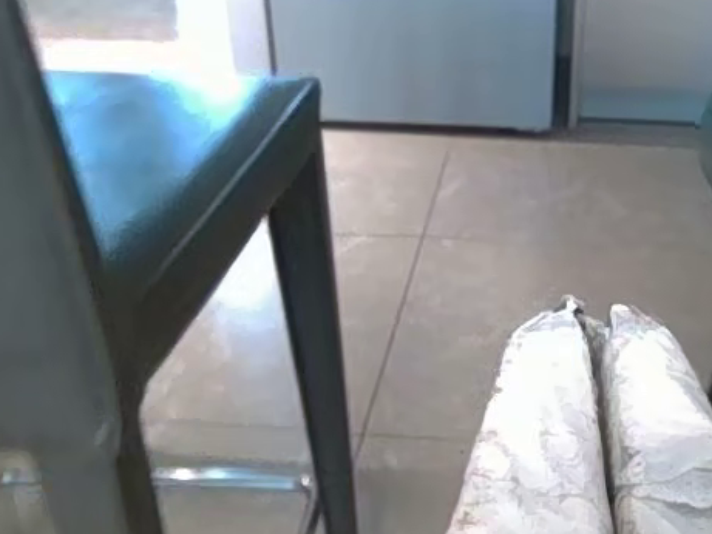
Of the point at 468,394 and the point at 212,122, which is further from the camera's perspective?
the point at 468,394

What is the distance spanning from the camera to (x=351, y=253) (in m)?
1.820

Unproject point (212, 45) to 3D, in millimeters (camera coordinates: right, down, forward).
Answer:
(-383, -606, 2952)

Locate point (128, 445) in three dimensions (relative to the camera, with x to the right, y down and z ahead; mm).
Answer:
(-103, 83, 471)

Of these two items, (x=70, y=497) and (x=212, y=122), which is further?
(x=212, y=122)

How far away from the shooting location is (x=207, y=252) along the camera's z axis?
0.577 metres

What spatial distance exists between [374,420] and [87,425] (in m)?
0.948

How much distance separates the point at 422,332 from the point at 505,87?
871mm

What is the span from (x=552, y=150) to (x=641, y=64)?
30.0cm

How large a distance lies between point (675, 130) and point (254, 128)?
1778 mm

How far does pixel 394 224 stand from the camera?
191.2cm

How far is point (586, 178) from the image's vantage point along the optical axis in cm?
207.6

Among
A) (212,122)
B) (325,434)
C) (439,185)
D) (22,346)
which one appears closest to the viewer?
(22,346)

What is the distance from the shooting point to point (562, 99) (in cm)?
230.1

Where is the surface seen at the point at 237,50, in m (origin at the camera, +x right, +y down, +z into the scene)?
(-0.252, -0.475, 2.355)

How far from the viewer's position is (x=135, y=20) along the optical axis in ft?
10.423

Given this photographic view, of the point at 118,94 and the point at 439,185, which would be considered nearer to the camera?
the point at 118,94

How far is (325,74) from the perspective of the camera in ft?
7.616

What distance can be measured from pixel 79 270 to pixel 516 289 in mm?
1309

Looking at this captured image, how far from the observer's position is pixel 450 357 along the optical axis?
4.921 feet

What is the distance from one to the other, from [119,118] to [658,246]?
1.290 m

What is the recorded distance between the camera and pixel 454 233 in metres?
1.872

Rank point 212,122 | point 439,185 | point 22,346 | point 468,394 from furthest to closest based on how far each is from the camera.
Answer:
point 439,185
point 468,394
point 212,122
point 22,346
